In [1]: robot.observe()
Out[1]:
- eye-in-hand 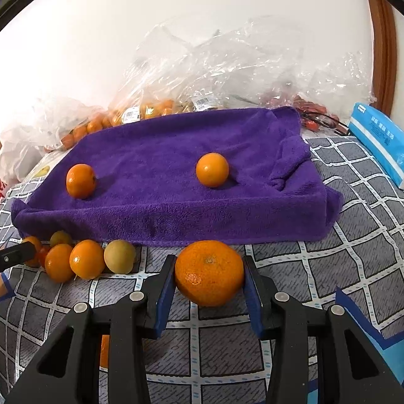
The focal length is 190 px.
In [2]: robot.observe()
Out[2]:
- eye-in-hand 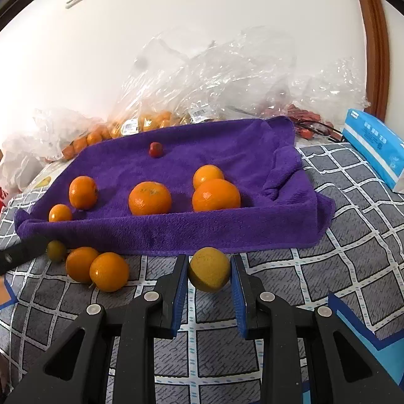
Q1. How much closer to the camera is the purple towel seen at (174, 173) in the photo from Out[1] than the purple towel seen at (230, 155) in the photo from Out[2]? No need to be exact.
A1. 4 cm.

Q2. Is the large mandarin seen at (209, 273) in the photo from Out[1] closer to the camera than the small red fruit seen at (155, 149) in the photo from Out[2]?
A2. Yes.

